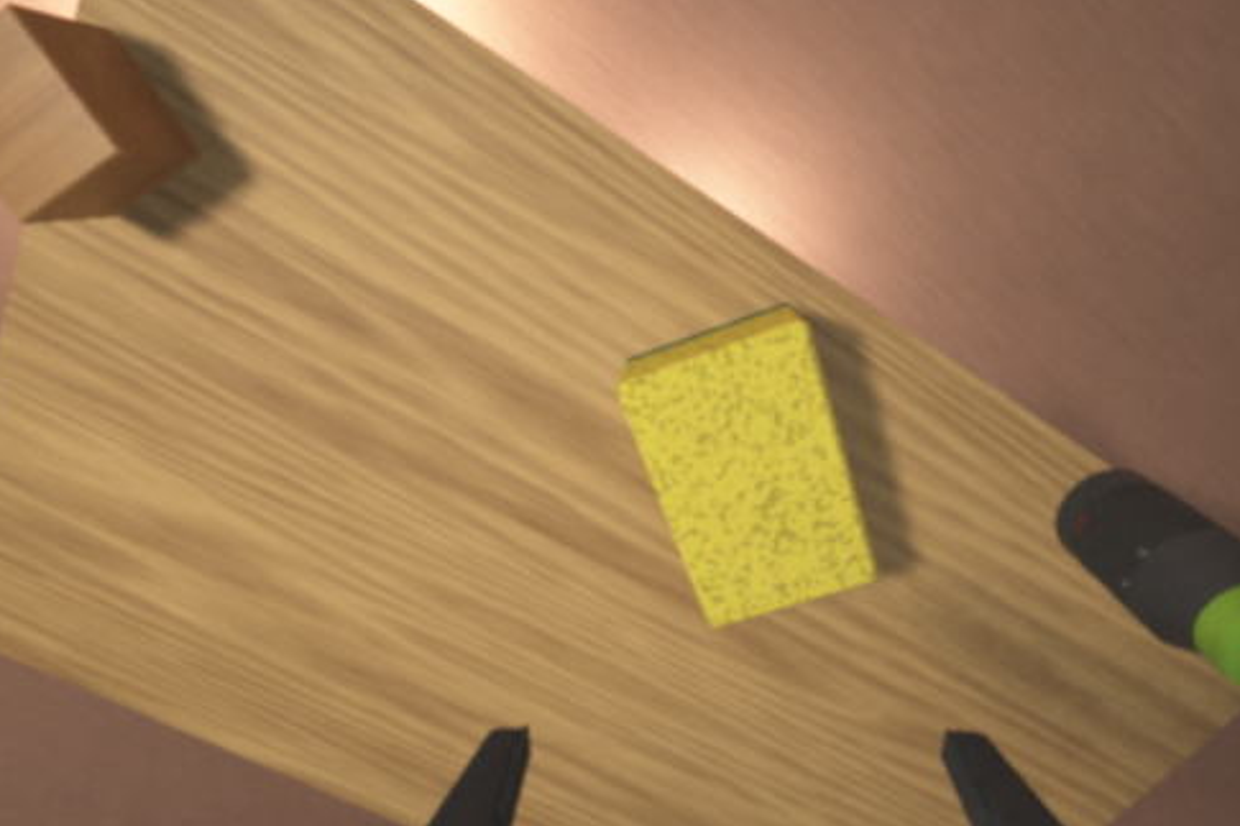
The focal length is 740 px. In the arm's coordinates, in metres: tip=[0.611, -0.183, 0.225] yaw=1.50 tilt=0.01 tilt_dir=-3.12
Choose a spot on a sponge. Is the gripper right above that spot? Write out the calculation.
Sponge: at (750, 466)
Where the gripper would land: (710, 464)
Error right in the picture ≈ 0.015 m
Error up in the picture ≈ -0.001 m
Picture right, in the arm's axes = (cos(yaw), sin(yaw)) = (cos(1.50), sin(1.50)) = (0.071, 0.997)
Picture up, in the arm's axes = (-sin(yaw), cos(yaw)) = (-0.997, 0.071)
Move = error right × picture right + error up × picture up = 0.015 × (0.071, 0.997) + (-0.001) × (-0.997, 0.071) = (0.002, 0.015) m
Goal = tip + move = (0.611, -0.183) + (0.002, 0.015) = (0.613, -0.168) m
Distance to move = √(0.002² + 0.015²) = 0.015 m
Lined up (within 0.02 m)? 0.015 < 0.02, so yes
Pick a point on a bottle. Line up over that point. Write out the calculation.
Bottle: at (1187, 579)
Where the gripper would land: (710, 464)
Error right in the picture ≈ 0.155 m
Error up in the picture ≈ -0.026 m
Picture right, in the arm's axes = (cos(yaw), sin(yaw)) = (cos(1.50), sin(1.50)) = (0.071, 0.997)
Picture up, in the arm's axes = (-sin(yaw), cos(yaw)) = (-0.997, 0.071)
Move = error right × picture right + error up × picture up = 0.155 × (0.071, 0.997) + (-0.026) × (-0.997, 0.071) = (0.037, 0.153) m
Goal = tip + move = (0.611, -0.183) + (0.037, 0.153) = (0.648, -0.030) m
Distance to move = √(0.037² + 0.153²) = 0.157 m
Lined up before moving (within 0.02 m)? 0.157 ≥ 0.02, so no
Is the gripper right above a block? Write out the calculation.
Block: at (54, 116)
Where the gripper would land: (710, 464)
Error right in the picture ≈ -0.195 m
Error up in the picture ≈ 0.109 m
Picture right, in the arm's axes = (cos(yaw), sin(yaw)) = (cos(1.50), sin(1.50)) = (0.071, 0.997)
Picture up, in the arm's axes = (-sin(yaw), cos(yaw)) = (-0.997, 0.071)
Move = error right × picture right + error up × picture up = -0.195 × (0.071, 0.997) + 0.109 × (-0.997, 0.071) = (-0.123, -0.187) m
Goal = tip + move = (0.611, -0.183) + (-0.123, -0.187) = (0.488, -0.370) m
Distance to move = √((-0.123)² + (-0.187)²) = 0.224 m
Lined up (within 0.02 m)? 0.224 ≥ 0.02, so no
